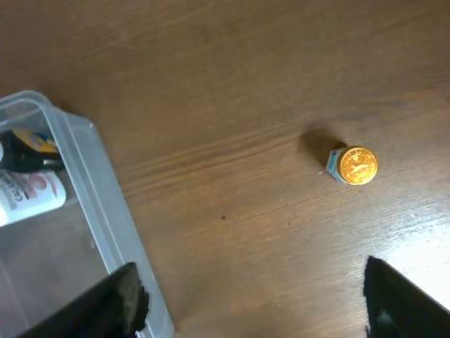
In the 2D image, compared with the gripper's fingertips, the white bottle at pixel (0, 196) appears higher.
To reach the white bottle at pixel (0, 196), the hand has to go left.
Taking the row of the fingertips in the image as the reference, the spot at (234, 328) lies below it.
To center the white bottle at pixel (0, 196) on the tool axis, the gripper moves 224 millimetres to the left and 69 millimetres down.
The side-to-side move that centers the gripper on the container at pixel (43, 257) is 251 millimetres to the left.
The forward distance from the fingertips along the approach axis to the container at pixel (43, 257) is 227 millimetres.
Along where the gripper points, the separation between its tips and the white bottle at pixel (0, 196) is 170 millimetres.
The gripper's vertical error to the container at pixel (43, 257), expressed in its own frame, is 191 millimetres down.
